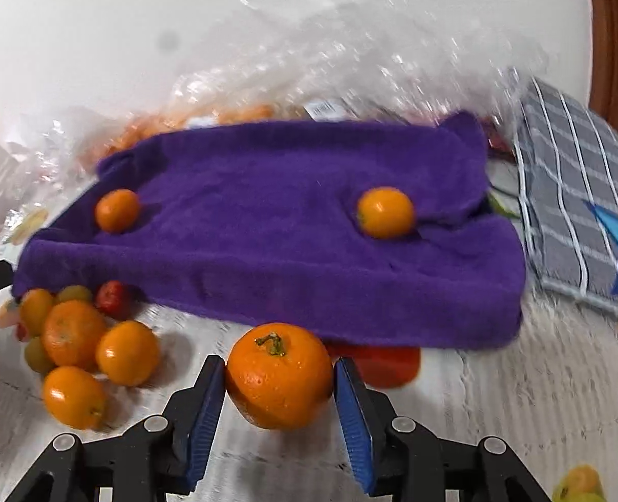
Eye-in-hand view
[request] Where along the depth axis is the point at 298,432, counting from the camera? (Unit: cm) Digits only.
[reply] 11.6
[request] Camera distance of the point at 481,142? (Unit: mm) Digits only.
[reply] 249
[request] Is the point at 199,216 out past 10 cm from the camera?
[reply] Yes.
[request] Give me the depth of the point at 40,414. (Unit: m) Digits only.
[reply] 0.113
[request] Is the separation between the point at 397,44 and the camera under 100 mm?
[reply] No.
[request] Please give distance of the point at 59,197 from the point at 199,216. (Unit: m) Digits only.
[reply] 0.261
